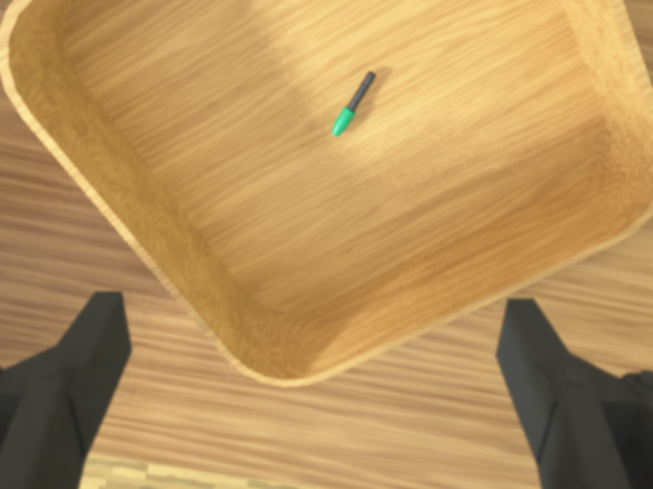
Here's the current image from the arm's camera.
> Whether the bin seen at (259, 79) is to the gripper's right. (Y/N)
N
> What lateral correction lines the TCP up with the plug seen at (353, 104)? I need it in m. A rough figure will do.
right 0.02 m
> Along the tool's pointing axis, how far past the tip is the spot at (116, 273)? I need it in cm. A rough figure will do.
28 cm
